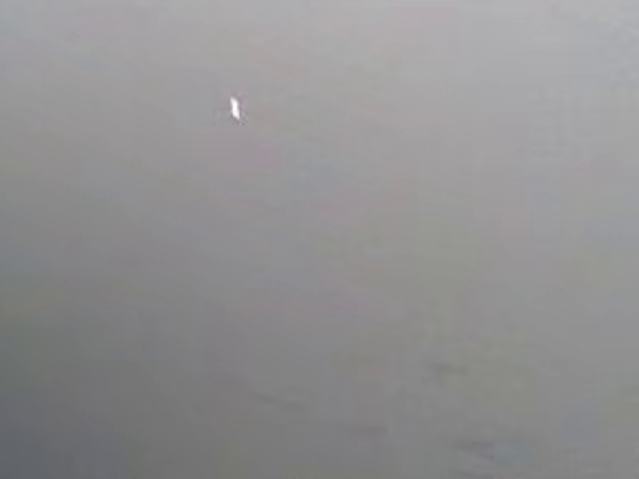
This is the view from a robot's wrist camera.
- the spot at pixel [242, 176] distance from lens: 51.5 centimeters
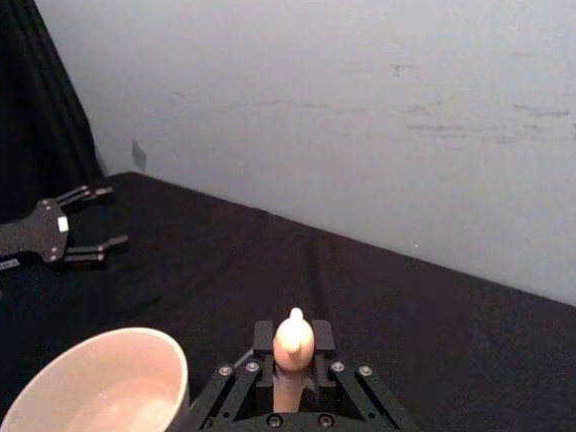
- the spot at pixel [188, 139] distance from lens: 68.3 centimeters
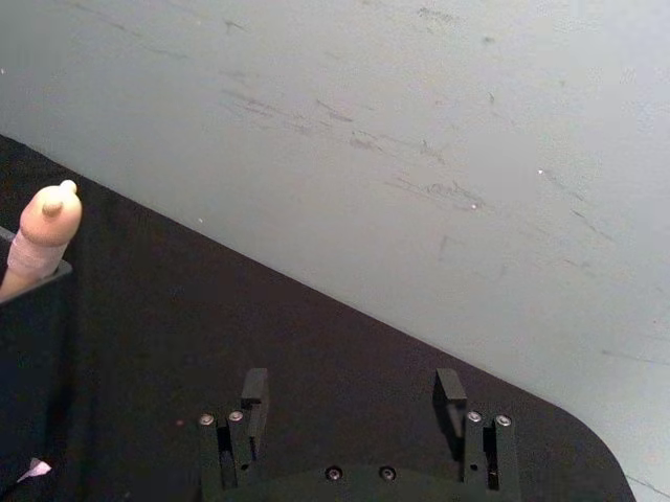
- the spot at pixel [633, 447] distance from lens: 42.8 centimeters
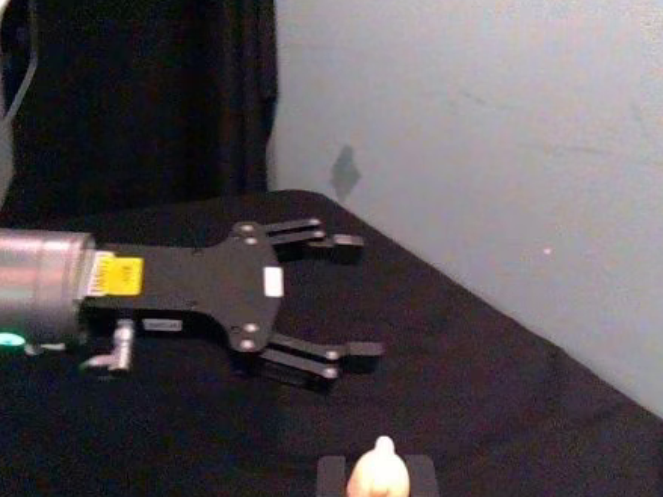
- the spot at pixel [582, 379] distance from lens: 45.9 centimeters
